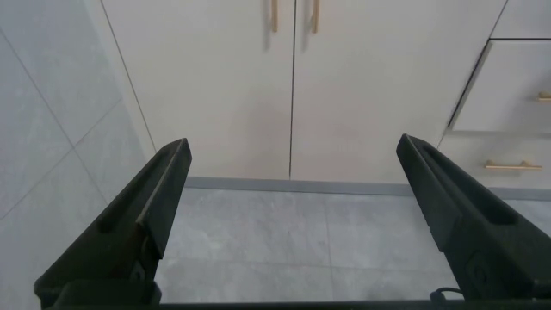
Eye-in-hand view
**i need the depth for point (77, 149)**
54.9 centimeters

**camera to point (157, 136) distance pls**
77.4 centimeters

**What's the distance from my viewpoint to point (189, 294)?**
71.3 centimeters

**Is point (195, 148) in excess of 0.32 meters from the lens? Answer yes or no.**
Yes

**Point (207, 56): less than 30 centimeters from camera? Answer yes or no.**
No

